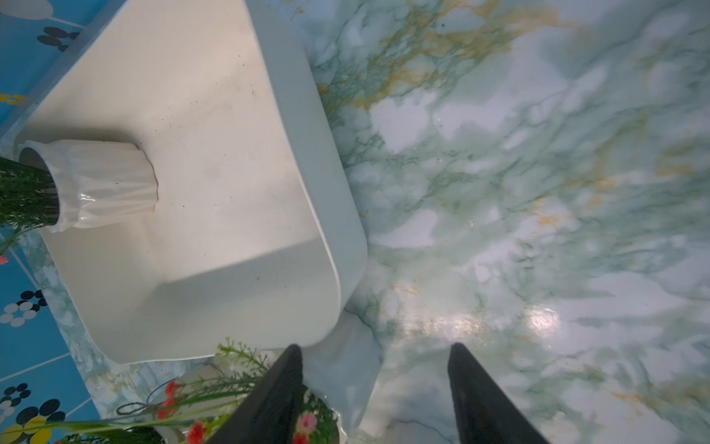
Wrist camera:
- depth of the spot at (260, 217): 261 mm
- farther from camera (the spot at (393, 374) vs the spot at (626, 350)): The spot at (393, 374)
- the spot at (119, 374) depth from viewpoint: 424 mm
